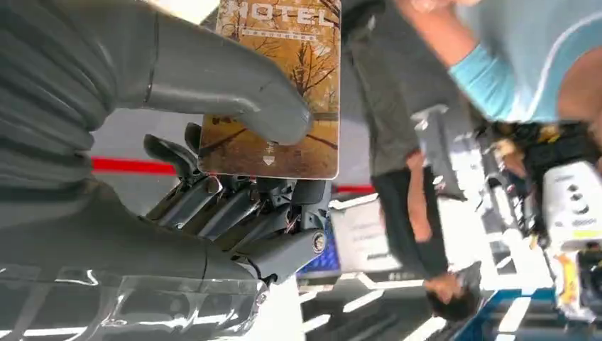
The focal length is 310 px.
[INFO] closest to lens, pixel (495,51) or pixel (577,39): Pixel (577,39).
[INFO] pixel (586,38) camera depth: 493 mm.
[INFO] Distance (pixel (556,55), pixel (587,69)): 51 mm.
[INFO] pixel (556,55) depth (from camera): 524 mm.
[INFO] 3D distance between pixel (570,51) and pixel (495,51): 113 mm.
[INFO] pixel (587,69) z-depth: 496 mm.
[INFO] depth to pixel (570,51): 511 mm.
